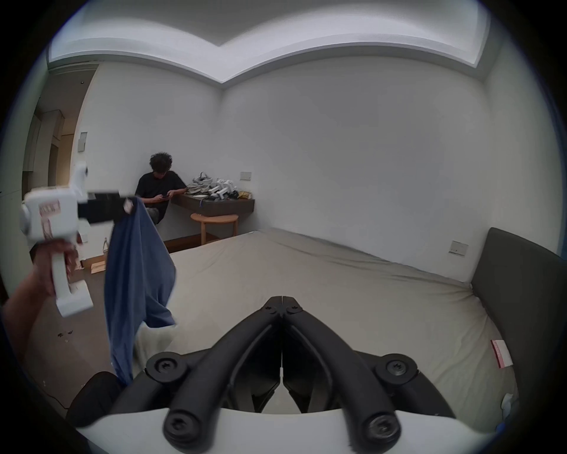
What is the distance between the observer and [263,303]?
63.1 cm

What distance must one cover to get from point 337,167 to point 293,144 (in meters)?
0.499

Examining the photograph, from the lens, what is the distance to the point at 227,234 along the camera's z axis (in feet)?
6.891

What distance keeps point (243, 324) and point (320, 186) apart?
143.3 cm

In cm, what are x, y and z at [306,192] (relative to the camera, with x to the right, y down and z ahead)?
(20.9, -31.5, 148.8)

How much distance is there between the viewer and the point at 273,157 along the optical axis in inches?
63.89

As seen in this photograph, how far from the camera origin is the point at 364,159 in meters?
1.168

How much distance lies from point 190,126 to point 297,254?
211.6 centimetres

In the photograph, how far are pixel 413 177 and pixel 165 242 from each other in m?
2.805

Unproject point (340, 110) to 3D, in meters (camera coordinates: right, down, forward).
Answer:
(0.495, -1.019, 1.178)

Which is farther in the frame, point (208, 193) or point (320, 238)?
point (208, 193)

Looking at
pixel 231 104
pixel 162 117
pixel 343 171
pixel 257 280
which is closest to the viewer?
pixel 257 280

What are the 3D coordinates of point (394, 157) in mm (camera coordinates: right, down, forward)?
(852, -540, 1034)

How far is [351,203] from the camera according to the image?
1290mm

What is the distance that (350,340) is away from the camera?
1.524ft

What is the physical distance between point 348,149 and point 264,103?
113.6cm

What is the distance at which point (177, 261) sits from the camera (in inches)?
32.42

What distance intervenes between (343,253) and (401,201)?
62.0cm

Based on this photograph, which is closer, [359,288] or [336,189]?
[359,288]

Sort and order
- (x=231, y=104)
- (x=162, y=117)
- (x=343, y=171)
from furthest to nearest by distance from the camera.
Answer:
1. (x=231, y=104)
2. (x=162, y=117)
3. (x=343, y=171)

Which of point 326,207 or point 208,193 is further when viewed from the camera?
point 208,193

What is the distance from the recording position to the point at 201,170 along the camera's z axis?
2.059 m

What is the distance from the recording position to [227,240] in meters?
1.233
